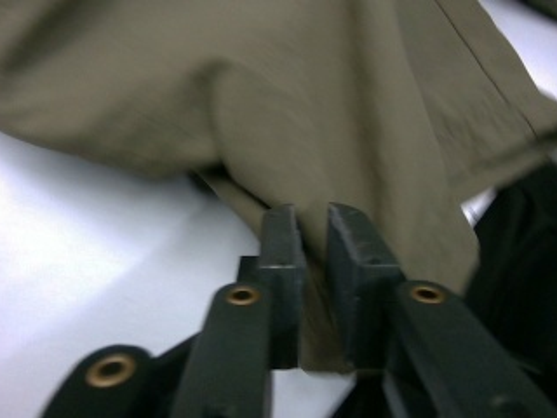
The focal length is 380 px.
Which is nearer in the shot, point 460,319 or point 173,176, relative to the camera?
point 460,319

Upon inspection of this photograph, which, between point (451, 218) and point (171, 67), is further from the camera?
point (451, 218)

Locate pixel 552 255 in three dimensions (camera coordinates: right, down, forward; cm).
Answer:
(18.0, 3.0, 24.6)

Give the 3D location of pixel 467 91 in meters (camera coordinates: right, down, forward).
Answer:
(0.097, -0.060, 0.193)

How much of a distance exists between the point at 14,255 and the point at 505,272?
0.262m

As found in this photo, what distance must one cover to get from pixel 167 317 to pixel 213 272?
0.023 m

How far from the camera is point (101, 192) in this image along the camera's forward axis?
153 mm

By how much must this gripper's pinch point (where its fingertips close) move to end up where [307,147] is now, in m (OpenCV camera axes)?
(0.001, -0.030, 0.026)

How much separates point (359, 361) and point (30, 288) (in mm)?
121

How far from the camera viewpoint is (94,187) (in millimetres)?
153

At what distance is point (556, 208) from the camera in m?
0.281

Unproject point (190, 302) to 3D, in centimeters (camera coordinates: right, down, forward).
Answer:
(-3.3, 3.5, 14.1)

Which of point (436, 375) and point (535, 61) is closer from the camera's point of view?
point (436, 375)

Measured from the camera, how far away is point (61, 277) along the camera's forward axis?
0.138 meters

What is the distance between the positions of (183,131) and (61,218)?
0.062 metres

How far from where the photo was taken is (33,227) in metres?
0.144

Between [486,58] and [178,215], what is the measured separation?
0.180 meters

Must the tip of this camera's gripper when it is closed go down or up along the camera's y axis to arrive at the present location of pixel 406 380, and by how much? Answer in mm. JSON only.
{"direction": "down", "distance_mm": 22}

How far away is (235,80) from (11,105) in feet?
0.248

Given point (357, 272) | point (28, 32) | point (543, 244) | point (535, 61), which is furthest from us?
point (543, 244)

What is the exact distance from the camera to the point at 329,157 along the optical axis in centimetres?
15.5

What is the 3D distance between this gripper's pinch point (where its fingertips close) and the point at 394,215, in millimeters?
47

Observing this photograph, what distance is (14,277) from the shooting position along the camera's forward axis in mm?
136

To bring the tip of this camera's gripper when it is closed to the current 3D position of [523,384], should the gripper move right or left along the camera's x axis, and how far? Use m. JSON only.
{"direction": "right", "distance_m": 0.022}

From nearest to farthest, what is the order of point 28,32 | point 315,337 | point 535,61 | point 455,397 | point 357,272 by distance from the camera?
point 455,397
point 357,272
point 315,337
point 28,32
point 535,61

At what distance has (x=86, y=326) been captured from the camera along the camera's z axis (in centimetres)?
13.4

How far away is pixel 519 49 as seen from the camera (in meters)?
0.218
